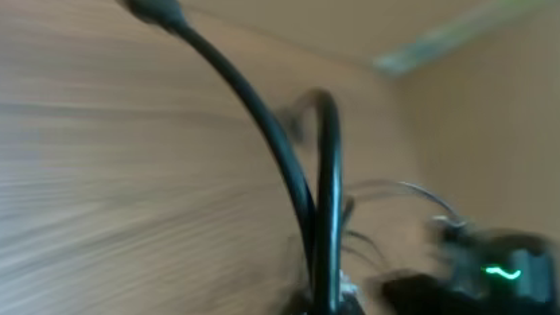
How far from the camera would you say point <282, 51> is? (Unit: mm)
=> roughly 752 mm
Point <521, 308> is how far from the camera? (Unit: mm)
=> roughly 326 mm
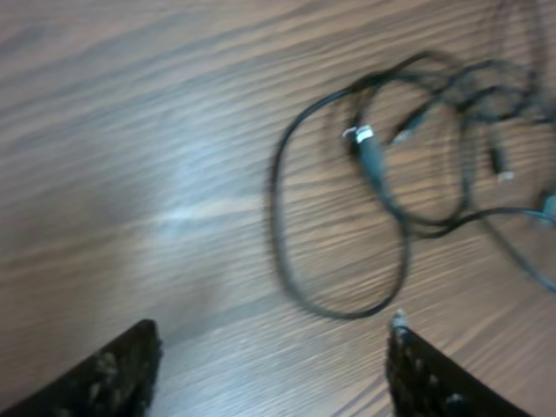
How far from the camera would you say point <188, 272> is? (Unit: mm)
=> roughly 237 mm
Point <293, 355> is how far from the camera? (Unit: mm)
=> roughly 261 mm
